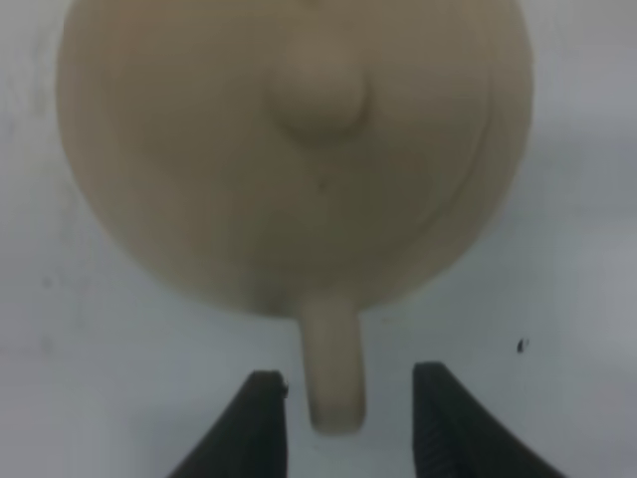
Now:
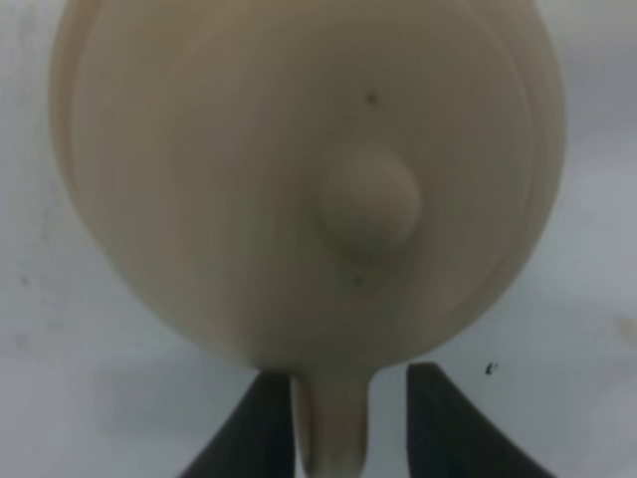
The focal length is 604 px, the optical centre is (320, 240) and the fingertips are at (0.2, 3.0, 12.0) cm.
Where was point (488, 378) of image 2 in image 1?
[519, 357]
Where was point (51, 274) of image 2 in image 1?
[70, 274]
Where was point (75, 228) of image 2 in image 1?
[88, 226]
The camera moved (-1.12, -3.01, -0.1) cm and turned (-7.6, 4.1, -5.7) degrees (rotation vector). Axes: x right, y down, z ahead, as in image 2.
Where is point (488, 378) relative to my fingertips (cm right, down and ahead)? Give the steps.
Same point in image 1: (519, 357)
Lens distortion: small
Without the rotation = (519, 357) rotated by (7.6, -4.1, 5.7) degrees = (461, 290)
Parallax in y = 290 − 378 = -88 px
Pixels from centre = 290 − 240 = 50 px
Depth = (focal length × move down − pixels from centre × move ahead) ÷ parallax = (604 × (-3.01) − 50 × (-0.1)) ÷ (-88) = (-1818.04 − (-5)) ÷ (-88) = -1813.04 ÷ (-88) = 20.6 cm
Right of the camera = (x − centre x) × depth ÷ focal length = (488 − 320) × 20.6 ÷ 604 = 5.7 cm
Down from the camera = (y − centre y) × depth ÷ focal length = (378 − 240) × 20.6 ÷ 604 = 4.7 cm
Offset = (right, down, depth) − fingertips = (5.7, 4.7, 20.6) − (0.2, 3.0, 12.0) = (5.5, 1.7, 8.6) cm
Between the fingers? no
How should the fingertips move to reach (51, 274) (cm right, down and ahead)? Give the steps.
Same point in image 1: (70, 274)
Lens distortion: small
Without the rotation = (70, 274) rotated by (7.6, -4.1, 5.7) degrees = (18, 165)
Parallax in y = 165 − 274 = -109 px
Pixels from centre = 165 − 240 = -75 px
Depth = (focal length × move down − pixels from centre × move ahead) ÷ parallax = (604 × (-3.01) − (-75) × (-0.1)) ÷ (-109) = (-1818.04 − 7.5) ÷ (-109) = -1825.54 ÷ (-109) = 16.7 cm
Right of the camera = (x − centre x) × depth ÷ focal length = (51 − 320) × 16.7 ÷ 604 = -7.4 cm
Down from the camera = (y − centre y) × depth ÷ focal length = (274 − 240) × 16.7 ÷ 604 = 0.9 cm
Offset = (right, down, depth) − fingertips = (-7.4, 0.9, 16.7) − (0.2, 3.0, 12.0) = (-7.6, -2.1, 4.7) cm
Between the fingers? no
